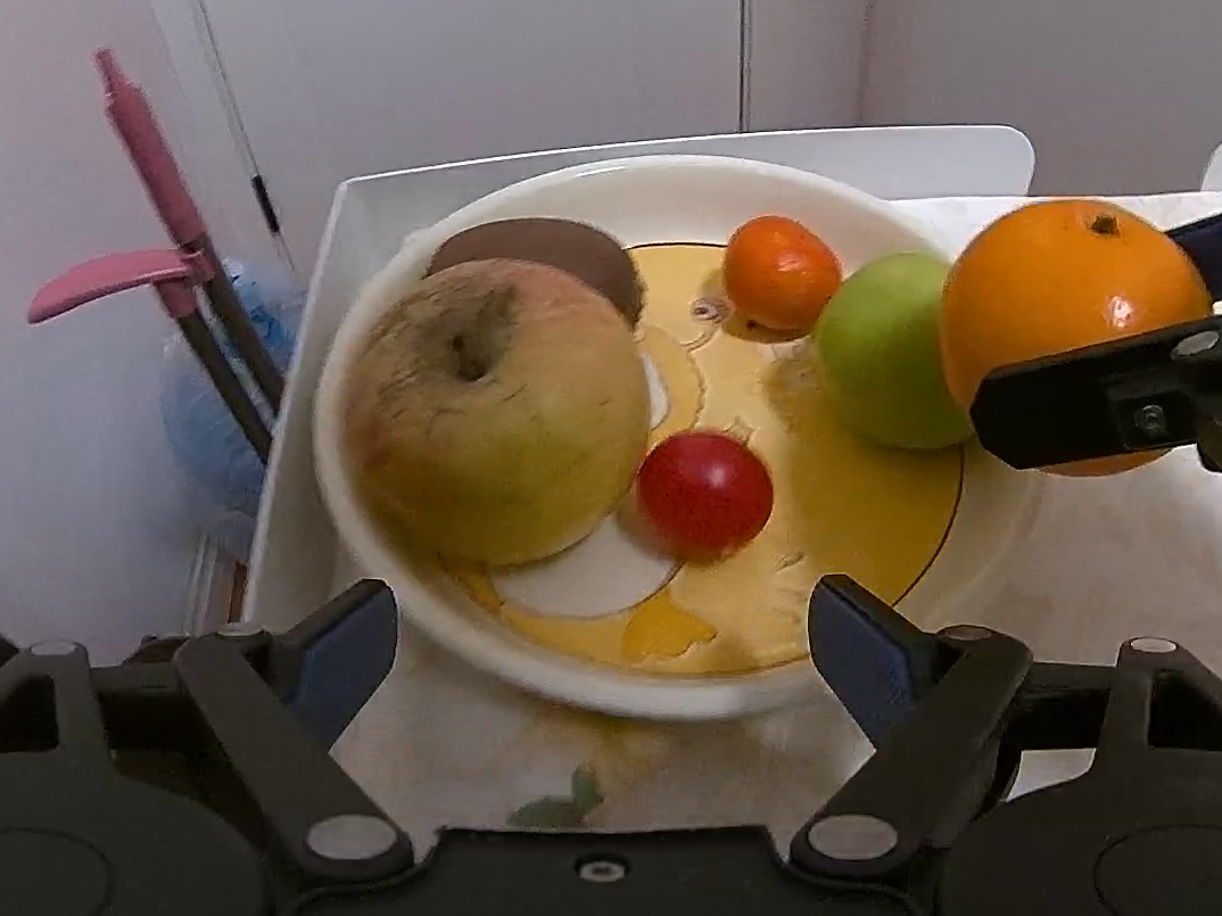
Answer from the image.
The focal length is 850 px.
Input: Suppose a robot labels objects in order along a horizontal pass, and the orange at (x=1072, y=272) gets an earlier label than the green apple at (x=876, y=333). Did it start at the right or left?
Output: right
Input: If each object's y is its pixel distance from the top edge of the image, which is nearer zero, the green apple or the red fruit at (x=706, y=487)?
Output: the green apple
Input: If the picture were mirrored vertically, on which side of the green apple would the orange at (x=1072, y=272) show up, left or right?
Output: right
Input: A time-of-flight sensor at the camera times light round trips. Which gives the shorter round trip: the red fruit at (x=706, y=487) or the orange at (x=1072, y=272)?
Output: the orange
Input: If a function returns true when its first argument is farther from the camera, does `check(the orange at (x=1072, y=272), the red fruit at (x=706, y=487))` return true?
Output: no
